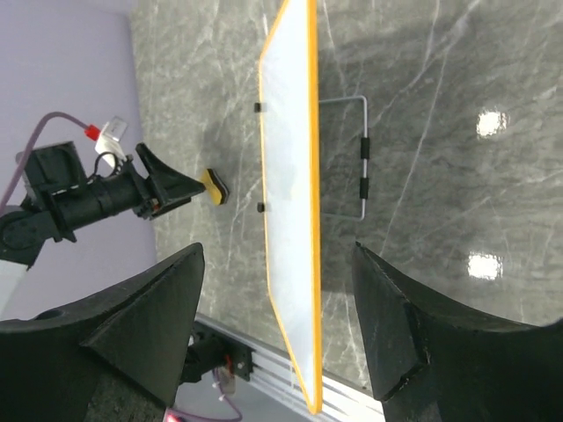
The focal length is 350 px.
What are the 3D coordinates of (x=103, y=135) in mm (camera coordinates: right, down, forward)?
(-276, -110, 511)

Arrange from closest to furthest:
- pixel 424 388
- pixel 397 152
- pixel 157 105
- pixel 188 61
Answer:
1. pixel 424 388
2. pixel 397 152
3. pixel 188 61
4. pixel 157 105

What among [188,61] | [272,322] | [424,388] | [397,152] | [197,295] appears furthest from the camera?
[188,61]

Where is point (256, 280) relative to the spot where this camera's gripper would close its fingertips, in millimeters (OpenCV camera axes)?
(-51, 106, 459)

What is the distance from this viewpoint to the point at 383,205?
417mm

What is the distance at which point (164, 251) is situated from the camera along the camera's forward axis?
85.2 cm

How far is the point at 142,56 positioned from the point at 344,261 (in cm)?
68.1

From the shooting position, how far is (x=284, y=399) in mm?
596

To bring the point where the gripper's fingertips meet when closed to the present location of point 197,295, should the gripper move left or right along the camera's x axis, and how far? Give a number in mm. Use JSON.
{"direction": "left", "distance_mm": 32}

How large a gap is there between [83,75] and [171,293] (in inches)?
33.99

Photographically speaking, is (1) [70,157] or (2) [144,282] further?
(1) [70,157]

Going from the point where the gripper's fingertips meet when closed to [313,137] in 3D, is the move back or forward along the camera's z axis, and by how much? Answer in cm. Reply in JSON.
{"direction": "forward", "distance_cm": 8.5}

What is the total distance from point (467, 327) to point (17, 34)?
0.94 meters

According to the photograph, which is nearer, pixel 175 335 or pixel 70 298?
pixel 175 335

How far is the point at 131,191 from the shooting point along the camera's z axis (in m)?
0.52

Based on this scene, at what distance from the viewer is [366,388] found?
47.4cm

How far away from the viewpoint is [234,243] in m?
0.64

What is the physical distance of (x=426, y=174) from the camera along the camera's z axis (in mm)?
376

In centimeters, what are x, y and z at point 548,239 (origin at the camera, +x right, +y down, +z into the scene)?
(23.5, 2.7, 30.8)

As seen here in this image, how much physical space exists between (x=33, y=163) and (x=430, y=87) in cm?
47.7

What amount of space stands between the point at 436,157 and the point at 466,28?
126 mm

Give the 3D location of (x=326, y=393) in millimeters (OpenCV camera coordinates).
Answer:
(59, 283, 526)

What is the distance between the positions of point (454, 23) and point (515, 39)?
0.196ft

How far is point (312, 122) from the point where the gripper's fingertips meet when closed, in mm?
115

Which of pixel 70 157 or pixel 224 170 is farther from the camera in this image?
pixel 224 170

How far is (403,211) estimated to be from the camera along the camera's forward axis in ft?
1.31

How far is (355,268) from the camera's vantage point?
141 millimetres
